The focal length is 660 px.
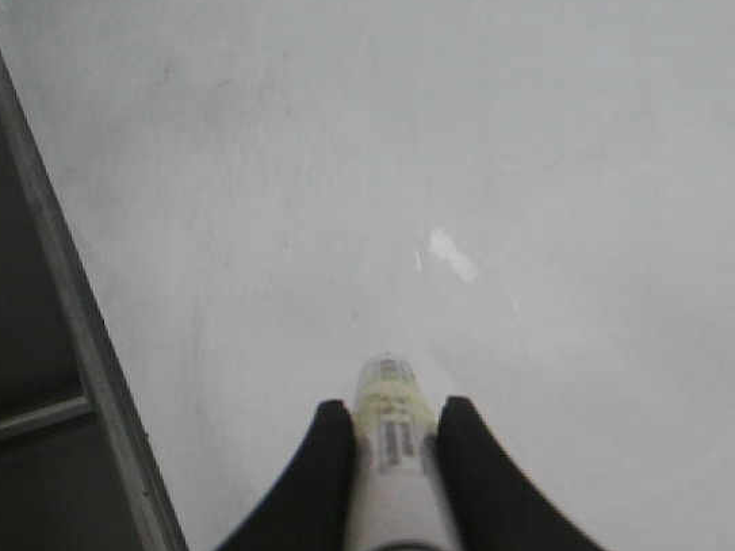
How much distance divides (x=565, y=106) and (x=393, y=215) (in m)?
0.07

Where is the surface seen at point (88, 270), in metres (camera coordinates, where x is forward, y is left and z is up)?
(0.363, 0.148, 0.003)

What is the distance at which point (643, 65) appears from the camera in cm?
21.2

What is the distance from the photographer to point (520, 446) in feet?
0.66

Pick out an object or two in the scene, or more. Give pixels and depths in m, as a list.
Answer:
- white marker (394, 459): 0.092 m

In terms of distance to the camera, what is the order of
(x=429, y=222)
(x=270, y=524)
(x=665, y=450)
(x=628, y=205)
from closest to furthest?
(x=270, y=524)
(x=665, y=450)
(x=628, y=205)
(x=429, y=222)

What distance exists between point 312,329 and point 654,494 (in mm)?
135

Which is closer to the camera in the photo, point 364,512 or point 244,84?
point 364,512

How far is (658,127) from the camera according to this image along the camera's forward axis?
203 mm

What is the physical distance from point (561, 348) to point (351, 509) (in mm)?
130

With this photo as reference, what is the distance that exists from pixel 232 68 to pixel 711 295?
25.6 cm

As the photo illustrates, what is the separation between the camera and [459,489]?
84 mm

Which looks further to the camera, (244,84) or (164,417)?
(244,84)

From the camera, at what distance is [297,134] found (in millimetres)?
299

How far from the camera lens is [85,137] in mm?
406

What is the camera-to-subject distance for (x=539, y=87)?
0.23 metres

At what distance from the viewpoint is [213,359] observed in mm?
288

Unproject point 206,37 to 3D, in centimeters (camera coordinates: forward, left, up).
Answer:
(36.5, 8.7, 12.9)
